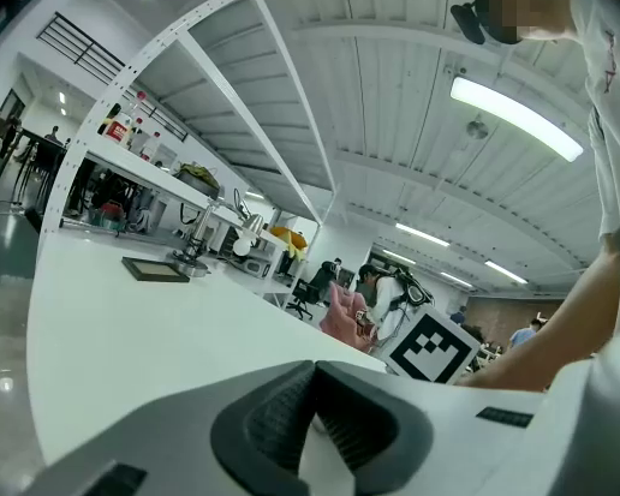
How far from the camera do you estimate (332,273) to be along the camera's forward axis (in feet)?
10.961

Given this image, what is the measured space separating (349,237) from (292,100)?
415.1 cm

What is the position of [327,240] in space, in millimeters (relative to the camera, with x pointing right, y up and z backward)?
(482, 205, -5032)

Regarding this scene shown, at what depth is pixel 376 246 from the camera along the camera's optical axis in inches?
188.67

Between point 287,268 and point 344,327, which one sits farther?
point 287,268

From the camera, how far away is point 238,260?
5.411 ft

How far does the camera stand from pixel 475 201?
2.066m

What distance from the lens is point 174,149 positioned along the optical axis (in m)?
4.337

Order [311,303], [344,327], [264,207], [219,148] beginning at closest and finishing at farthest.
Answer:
[219,148] → [344,327] → [311,303] → [264,207]

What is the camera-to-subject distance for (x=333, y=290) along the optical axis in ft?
6.809

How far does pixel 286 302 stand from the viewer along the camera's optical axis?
77.91 inches

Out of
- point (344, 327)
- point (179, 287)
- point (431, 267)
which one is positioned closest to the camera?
point (179, 287)

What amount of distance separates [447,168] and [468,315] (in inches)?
186.54

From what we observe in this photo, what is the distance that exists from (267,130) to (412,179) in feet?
6.757

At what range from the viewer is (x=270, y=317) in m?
0.474

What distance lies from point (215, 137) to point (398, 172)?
240.2 cm

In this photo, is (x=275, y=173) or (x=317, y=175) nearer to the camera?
(x=275, y=173)

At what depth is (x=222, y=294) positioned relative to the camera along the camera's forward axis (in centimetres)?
48.2

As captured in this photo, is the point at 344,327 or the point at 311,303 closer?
the point at 344,327

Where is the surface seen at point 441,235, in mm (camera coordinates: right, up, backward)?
(3140, 354, -3804)

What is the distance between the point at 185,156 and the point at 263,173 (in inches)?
185.76

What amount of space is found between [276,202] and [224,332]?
175.7 cm

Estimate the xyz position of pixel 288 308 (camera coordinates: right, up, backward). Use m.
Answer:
(-0.377, -1.059, -3.081)
